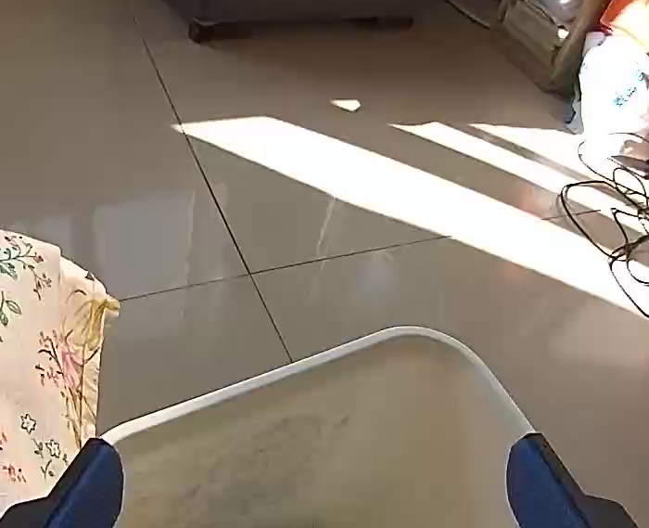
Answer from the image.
What depth would a depth sensor at the camera report for the spot at (446,48)? (Unit: centimeters) Just the number.
124.8
What's the camera depth reading for the spot at (397,496)? (Unit: centimeters) Just the number.
36.5
Let me know the depth of the spot at (577,323). (Unit: centimeters) Just the number.
72.9
Please report the distance between the lens and the spot at (379,128). (Unit: centimeters) Just the number.
92.5
If I'm looking through this camera, how far away is the spot at (360,358)? (Unit: centimeters) Just the number.
28.7
How far off is the spot at (227,22) from whoever took this picture? (Unit: centimeters) Just the number.
103.3
camera to the spot at (288,61) distance pls
(Unit: centimeters) Just the number.
101.3
How far would I have to move to get from the spot at (577,323) to the spot at (397,496) in a straight line? (Unit: centimeters) Just the number.
47.7
